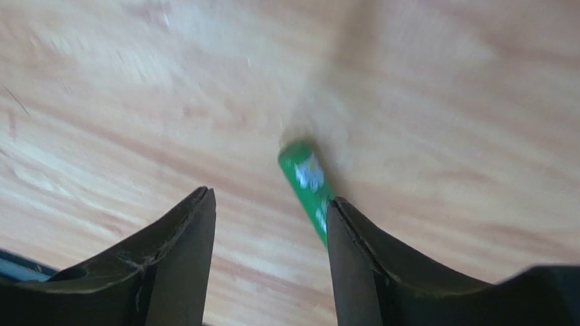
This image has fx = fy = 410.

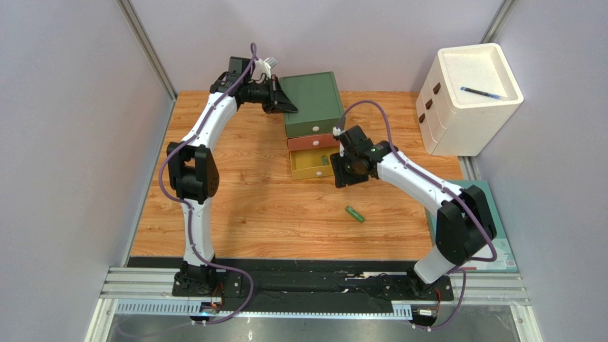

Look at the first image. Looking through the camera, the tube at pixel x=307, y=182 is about 21cm away.
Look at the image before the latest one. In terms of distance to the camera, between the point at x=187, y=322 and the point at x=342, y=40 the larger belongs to the point at x=342, y=40.
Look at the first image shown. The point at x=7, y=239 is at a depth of 28cm.
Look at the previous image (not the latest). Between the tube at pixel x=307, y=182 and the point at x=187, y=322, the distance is 11cm.
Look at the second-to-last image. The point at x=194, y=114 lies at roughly 21cm from the camera.
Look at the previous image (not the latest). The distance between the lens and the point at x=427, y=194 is 22cm.
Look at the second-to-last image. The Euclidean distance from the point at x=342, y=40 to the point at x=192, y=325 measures 14cm.
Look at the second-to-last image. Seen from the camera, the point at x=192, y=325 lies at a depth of 11cm.
